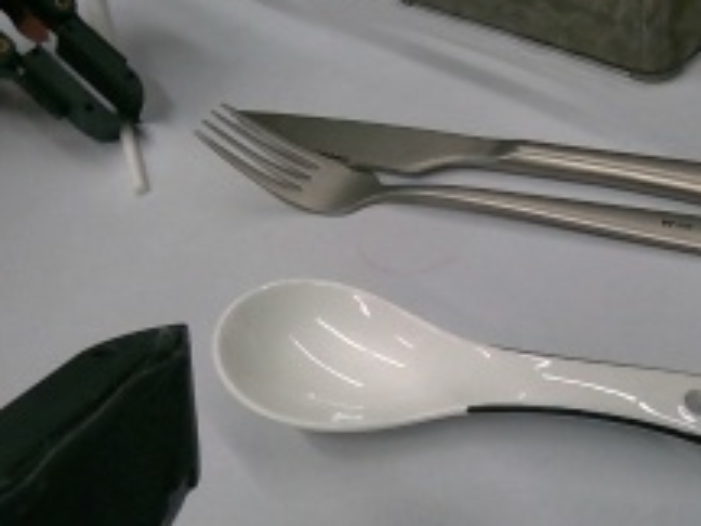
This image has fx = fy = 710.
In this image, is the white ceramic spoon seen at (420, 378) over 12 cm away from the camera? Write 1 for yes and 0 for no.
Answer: 1
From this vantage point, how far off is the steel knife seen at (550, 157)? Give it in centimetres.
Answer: 21.5 cm
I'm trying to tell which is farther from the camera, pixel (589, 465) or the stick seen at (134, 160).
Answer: The stick seen at (134, 160)
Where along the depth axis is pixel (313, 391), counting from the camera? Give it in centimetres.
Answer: 17.8 cm
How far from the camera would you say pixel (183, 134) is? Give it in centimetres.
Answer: 30.5 cm
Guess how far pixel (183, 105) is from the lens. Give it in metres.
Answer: 0.322 m
